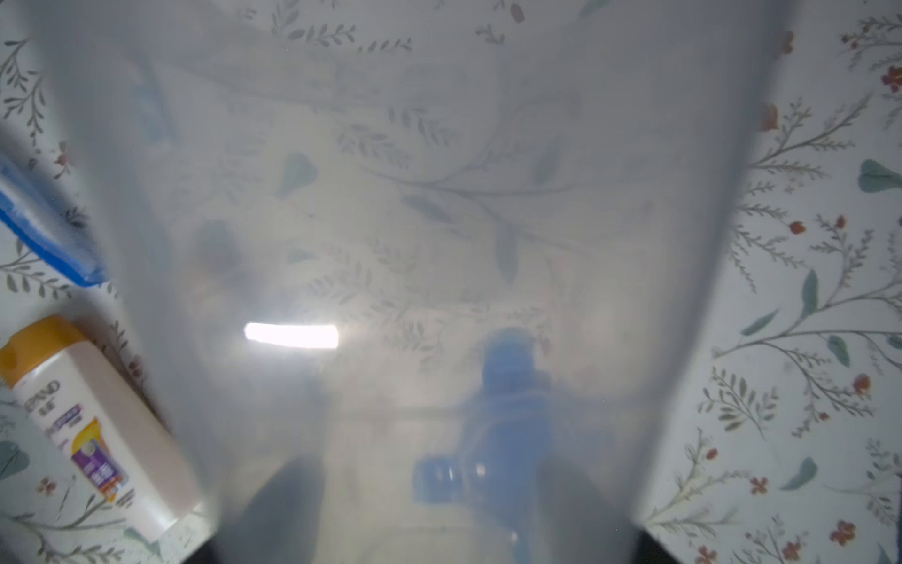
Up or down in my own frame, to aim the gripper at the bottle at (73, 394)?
Down

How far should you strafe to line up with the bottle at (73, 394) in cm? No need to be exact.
Left: 19 cm

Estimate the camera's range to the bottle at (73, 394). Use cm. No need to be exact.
17 cm

